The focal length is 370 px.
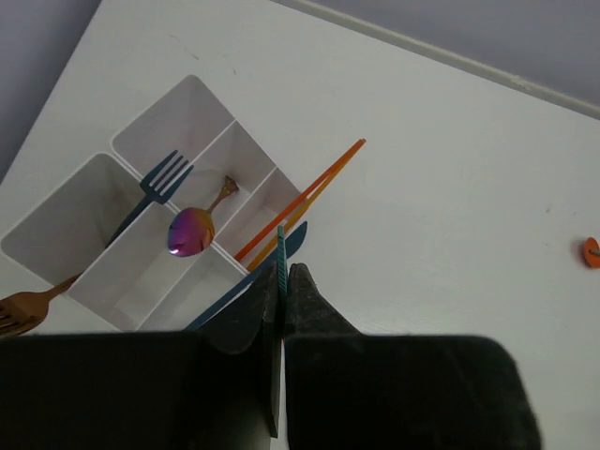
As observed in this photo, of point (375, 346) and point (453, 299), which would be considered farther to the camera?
point (453, 299)

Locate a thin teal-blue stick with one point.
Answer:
(280,246)

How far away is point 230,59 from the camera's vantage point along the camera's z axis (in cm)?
46.7

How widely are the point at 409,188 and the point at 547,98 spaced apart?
0.33 metres

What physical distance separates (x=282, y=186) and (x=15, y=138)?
0.31 metres

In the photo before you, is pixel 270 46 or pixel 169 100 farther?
pixel 270 46

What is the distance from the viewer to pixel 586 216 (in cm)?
51.5

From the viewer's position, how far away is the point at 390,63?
526mm

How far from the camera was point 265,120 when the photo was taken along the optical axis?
0.45m

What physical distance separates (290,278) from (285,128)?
1.184ft

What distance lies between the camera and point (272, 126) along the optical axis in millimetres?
451

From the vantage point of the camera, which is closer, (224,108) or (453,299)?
(224,108)

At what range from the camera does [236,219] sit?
33.3 cm

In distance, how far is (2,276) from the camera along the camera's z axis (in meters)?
0.34

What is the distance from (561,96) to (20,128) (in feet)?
2.52

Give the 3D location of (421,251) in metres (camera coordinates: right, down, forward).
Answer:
(0.143, 0.026, 0.442)

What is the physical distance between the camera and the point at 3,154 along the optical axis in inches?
15.47

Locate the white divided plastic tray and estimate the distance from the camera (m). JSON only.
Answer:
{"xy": [56, 225], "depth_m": 0.270}

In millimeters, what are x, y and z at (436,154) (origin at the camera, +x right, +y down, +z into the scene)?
(180, -103, 493)
